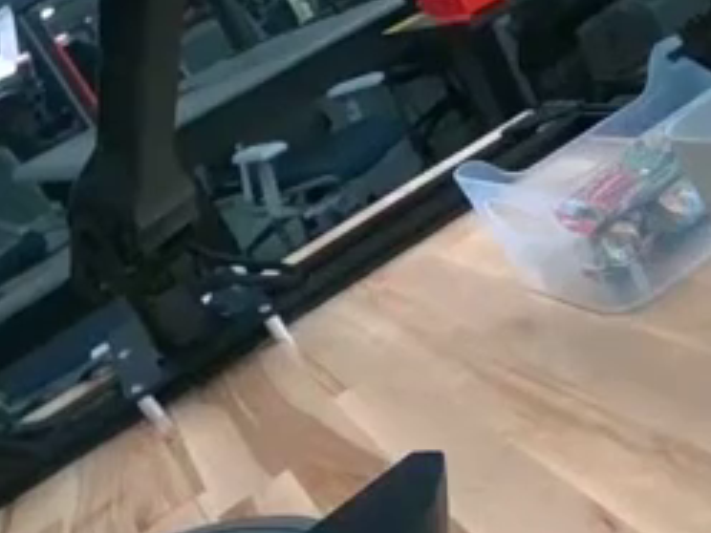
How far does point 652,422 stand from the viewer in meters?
0.377

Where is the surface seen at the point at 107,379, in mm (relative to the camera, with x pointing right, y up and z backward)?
(-192, -91, -774)

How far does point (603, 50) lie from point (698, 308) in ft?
0.498

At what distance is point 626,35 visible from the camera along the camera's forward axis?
13.72 inches

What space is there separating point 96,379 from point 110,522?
0.788 feet

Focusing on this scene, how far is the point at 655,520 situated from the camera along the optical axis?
322mm

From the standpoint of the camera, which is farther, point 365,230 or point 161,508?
point 365,230

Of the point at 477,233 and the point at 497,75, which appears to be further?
the point at 497,75

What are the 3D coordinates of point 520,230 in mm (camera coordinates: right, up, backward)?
(95, 20, -527)

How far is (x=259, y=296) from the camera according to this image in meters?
0.742

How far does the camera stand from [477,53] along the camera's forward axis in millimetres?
2738

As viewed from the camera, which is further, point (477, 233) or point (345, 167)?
point (345, 167)

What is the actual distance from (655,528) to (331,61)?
3.109ft

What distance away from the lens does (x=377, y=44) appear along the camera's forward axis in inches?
47.76

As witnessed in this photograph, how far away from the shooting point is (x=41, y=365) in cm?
106.5

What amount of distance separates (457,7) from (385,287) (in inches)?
73.35

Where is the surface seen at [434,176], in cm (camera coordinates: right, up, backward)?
(7.7, 8.4, -88.0)

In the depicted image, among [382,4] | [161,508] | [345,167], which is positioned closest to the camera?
[161,508]

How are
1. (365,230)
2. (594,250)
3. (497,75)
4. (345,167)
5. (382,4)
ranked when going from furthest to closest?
(345,167) > (497,75) > (382,4) > (365,230) > (594,250)

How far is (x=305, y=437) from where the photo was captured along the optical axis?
541 millimetres

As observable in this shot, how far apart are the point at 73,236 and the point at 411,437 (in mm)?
321

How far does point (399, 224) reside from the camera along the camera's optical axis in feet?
2.561

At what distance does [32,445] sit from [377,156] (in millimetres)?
2944
